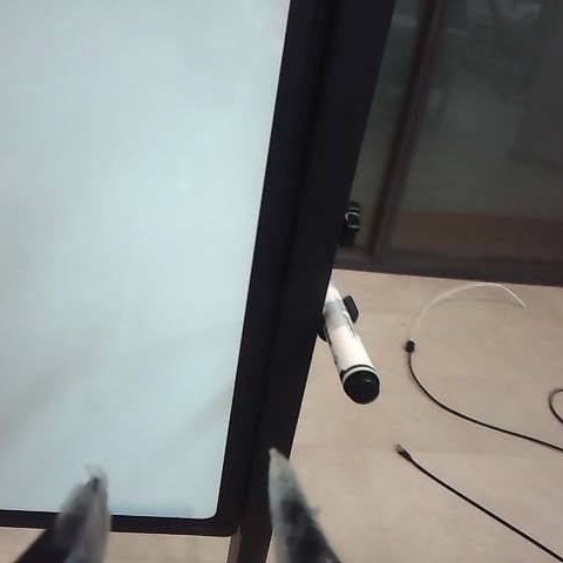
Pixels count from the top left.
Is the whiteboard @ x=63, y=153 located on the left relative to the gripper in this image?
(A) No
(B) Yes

B

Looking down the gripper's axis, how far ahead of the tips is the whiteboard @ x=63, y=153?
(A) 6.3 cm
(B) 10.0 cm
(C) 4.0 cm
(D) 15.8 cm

D

